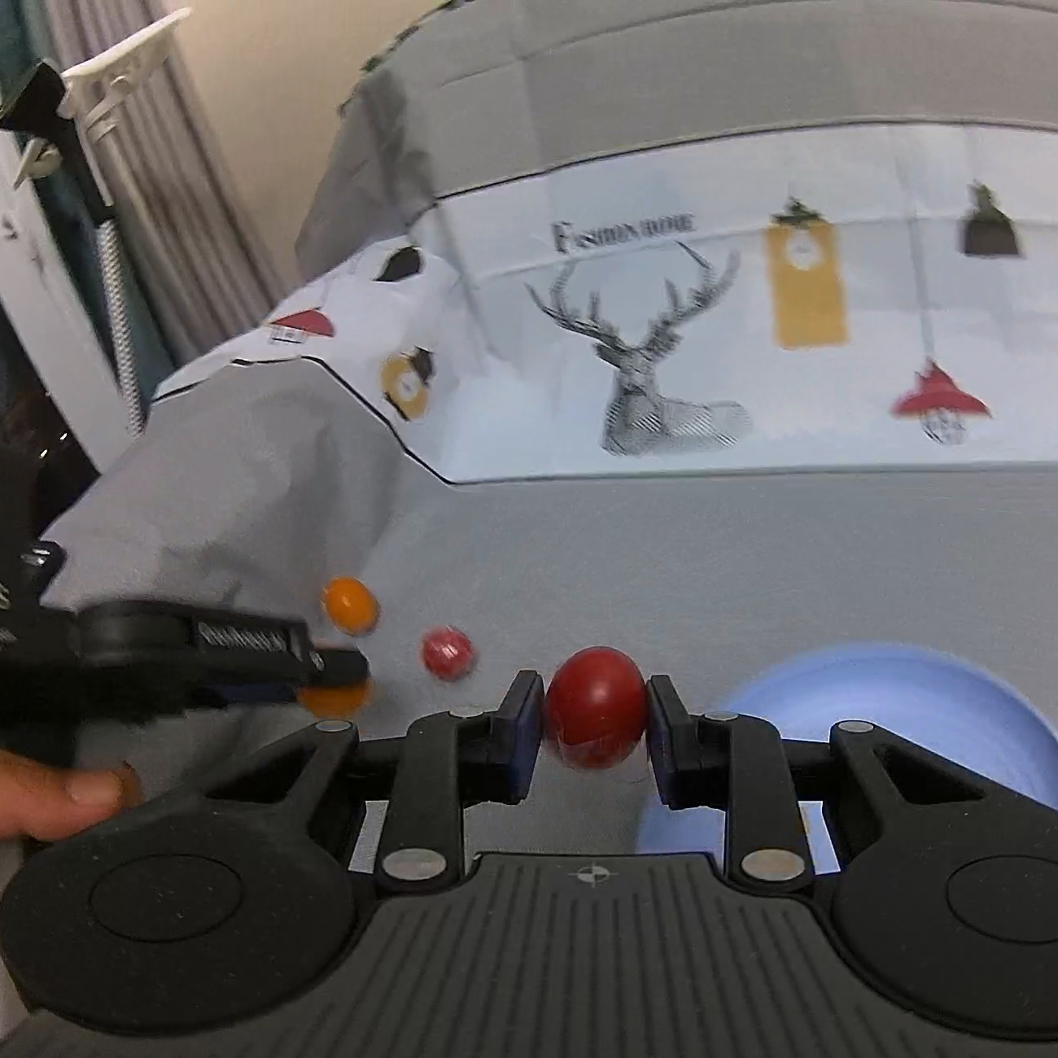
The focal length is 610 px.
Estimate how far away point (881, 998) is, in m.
0.04
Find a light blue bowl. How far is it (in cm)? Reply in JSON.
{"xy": [911, 717], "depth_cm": 25.6}
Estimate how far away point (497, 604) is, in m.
0.40
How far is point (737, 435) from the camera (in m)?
0.46
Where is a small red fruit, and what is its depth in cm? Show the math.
Position in the image: (448, 652)
Opposite edges: (434, 628), (459, 678)
Apparent size = √((459 - 434)² + (678 - 628)²) = 56 px
True size ≈ 3.3 cm
Distance = focal length · true size / apparent size = 610 · 3.3 / 56 = 35.9 cm
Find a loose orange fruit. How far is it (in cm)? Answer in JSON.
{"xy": [349, 605], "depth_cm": 40.2}
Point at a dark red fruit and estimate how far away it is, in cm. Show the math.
Position in the image: (597, 706)
Opposite edges: (596, 647), (596, 767)
Apparent size = 767 - 647 = 120 px
True size ≈ 2.8 cm
Distance = focal length · true size / apparent size = 610 · 2.8 / 120 = 14.2 cm
